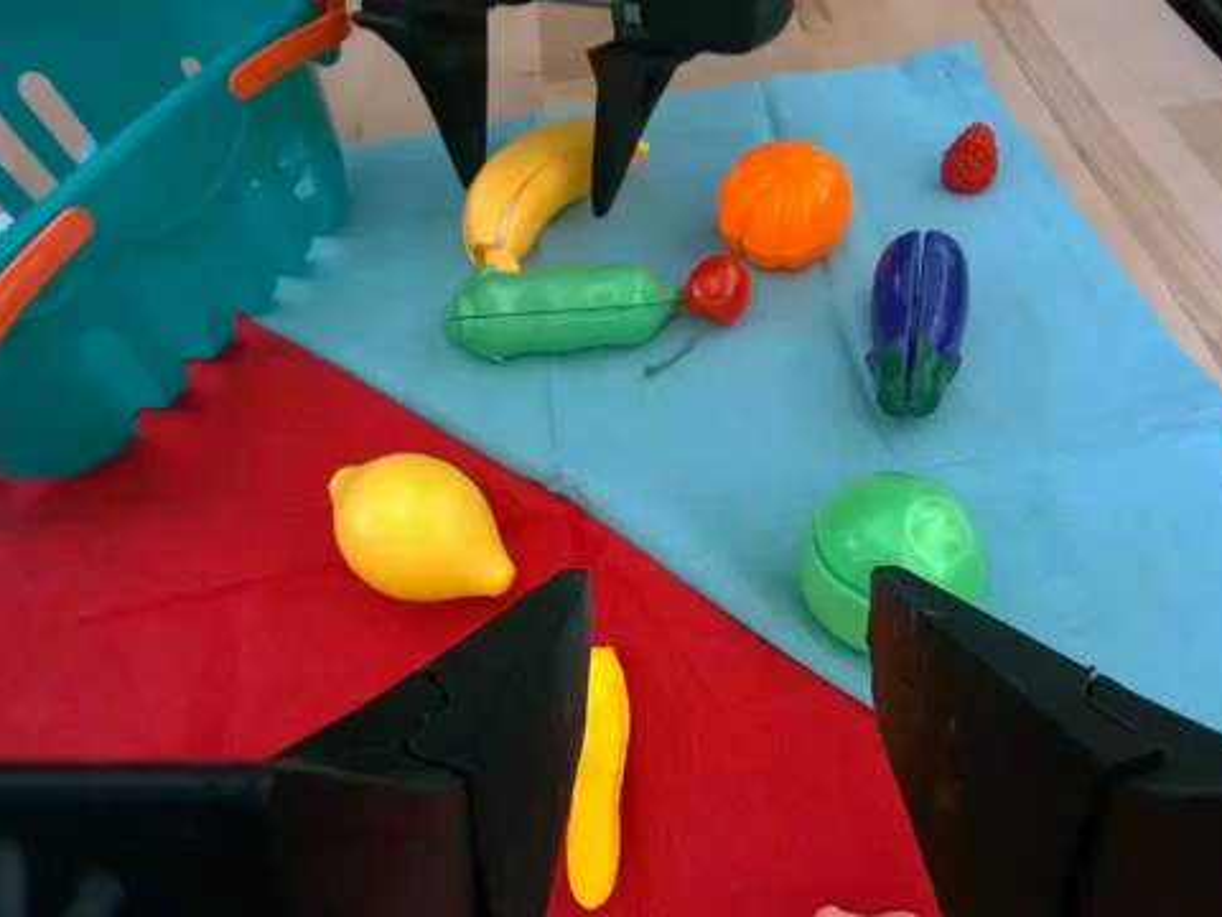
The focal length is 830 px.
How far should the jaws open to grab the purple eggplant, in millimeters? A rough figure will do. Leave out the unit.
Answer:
30
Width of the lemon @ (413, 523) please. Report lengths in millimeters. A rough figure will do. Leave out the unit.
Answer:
47
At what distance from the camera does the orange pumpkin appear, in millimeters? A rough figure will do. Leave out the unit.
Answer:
312
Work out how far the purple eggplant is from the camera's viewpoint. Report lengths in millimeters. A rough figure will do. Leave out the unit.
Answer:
280
